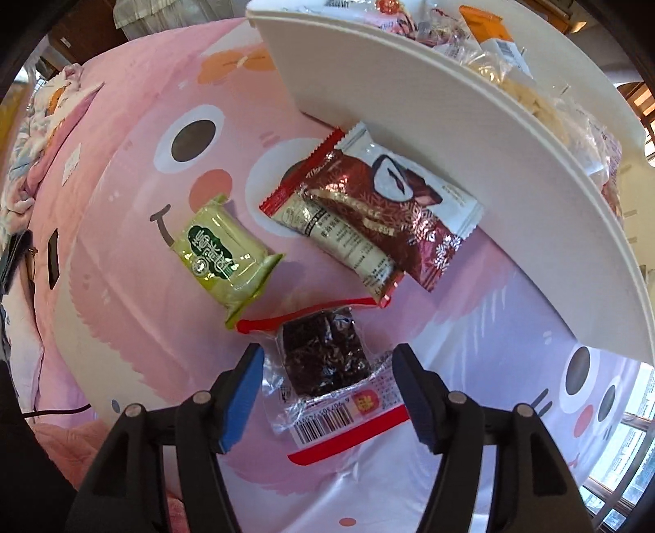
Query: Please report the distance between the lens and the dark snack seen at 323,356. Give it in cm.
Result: 11.8 cm.
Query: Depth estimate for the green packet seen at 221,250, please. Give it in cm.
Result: The depth is 13.0 cm.
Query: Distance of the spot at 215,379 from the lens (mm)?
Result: Roughly 133 mm.
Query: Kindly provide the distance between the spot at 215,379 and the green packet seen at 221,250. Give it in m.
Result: Somewhere around 0.077 m.
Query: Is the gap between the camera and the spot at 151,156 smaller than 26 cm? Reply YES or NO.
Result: YES
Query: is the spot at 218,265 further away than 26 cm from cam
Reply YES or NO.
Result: NO
